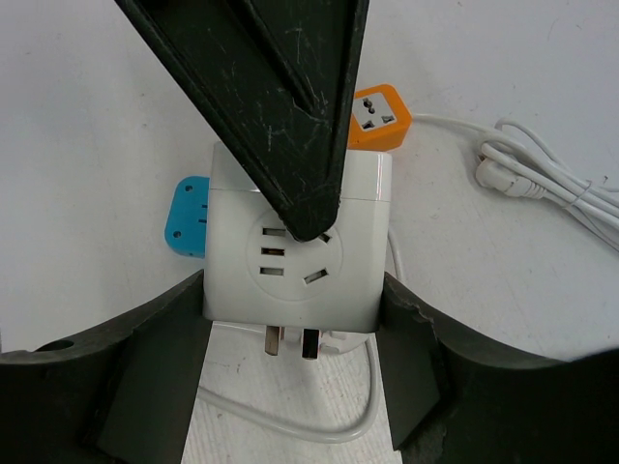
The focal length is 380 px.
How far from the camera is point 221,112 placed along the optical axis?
0.094 m

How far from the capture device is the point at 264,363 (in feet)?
0.919

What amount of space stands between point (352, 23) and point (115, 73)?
13.57 inches

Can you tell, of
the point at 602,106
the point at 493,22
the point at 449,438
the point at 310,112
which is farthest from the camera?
the point at 493,22

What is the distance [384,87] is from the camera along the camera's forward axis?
33.6 cm

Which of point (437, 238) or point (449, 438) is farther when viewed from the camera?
point (437, 238)

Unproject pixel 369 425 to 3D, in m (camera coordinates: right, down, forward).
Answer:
(0.043, 0.135, 0.270)

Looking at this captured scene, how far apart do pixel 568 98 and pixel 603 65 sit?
69 millimetres

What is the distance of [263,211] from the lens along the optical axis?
118 millimetres

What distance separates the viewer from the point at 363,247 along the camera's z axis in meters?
0.118

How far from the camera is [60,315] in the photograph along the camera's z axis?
0.281 m

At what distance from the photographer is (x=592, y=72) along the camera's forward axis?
0.405 m

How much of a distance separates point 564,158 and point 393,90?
18.3 cm

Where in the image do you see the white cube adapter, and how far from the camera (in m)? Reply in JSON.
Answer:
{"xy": [333, 291], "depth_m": 0.118}

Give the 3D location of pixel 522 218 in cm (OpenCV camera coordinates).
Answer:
(19.1, -1.7, 33.7)

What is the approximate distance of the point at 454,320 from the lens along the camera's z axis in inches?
3.70

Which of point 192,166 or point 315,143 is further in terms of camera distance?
point 192,166

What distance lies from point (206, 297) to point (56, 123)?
0.312m

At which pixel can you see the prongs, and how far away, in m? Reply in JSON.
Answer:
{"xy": [273, 341], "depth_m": 0.137}
